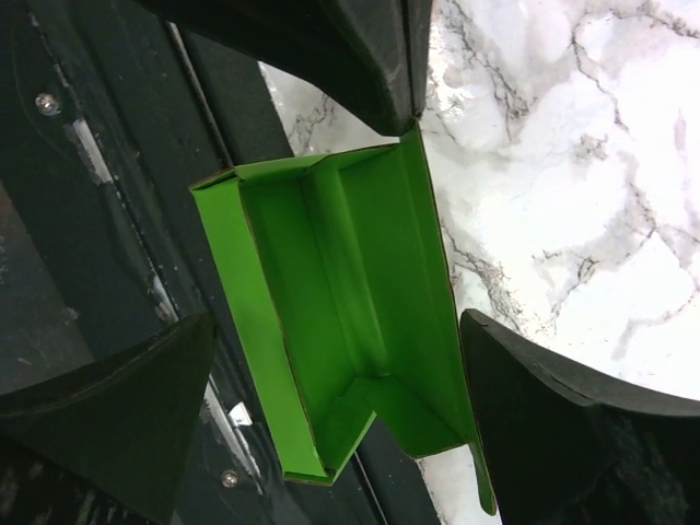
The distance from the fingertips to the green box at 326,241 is 73 millimetres.
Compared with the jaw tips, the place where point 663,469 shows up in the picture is lower.
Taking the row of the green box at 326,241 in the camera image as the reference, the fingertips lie below it.
